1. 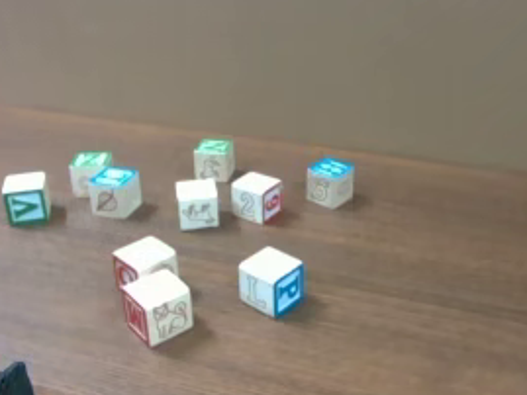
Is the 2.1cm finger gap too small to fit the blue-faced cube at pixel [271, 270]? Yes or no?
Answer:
Yes.
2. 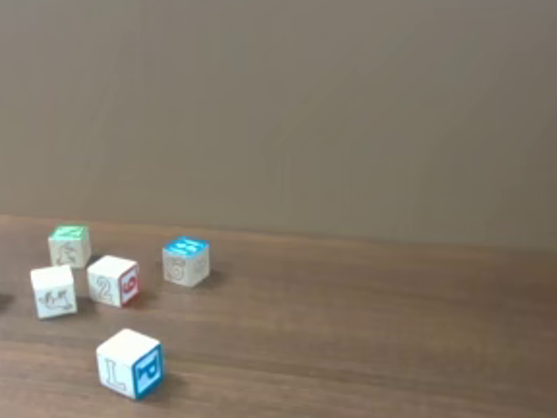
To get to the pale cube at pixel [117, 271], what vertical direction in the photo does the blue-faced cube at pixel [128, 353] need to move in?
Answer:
Up.
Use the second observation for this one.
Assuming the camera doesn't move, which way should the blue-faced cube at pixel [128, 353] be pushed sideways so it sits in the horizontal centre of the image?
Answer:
Right.
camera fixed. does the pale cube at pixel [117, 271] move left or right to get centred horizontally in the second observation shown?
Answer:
Right.
